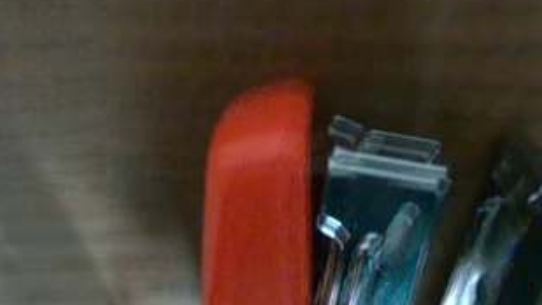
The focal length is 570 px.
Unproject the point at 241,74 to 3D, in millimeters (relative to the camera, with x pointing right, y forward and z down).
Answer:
(-3, 73, -10)

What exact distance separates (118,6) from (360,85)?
31 mm

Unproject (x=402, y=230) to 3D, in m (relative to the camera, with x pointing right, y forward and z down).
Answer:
(0.015, 0.061, 0.009)

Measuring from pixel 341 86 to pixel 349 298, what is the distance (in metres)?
0.03

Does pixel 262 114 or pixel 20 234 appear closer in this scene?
pixel 262 114

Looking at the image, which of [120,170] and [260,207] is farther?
[120,170]

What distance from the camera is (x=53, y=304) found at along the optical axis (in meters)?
0.09

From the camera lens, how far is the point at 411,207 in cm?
6.1

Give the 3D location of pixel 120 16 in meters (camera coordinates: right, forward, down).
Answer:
(-0.018, 0.072, -0.016)

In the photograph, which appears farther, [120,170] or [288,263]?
[120,170]

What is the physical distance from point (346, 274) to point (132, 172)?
3.4 centimetres

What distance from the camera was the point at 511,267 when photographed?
0.06m

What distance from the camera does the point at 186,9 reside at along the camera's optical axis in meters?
0.07

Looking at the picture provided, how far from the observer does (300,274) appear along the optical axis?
6.0 centimetres

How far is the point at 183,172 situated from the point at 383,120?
2.8cm

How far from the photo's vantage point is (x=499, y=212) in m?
0.07

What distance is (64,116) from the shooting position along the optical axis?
78 millimetres

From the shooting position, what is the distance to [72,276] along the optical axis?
0.09 meters

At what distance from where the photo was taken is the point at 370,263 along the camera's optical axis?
63 mm

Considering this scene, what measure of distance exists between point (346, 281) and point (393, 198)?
0.037ft
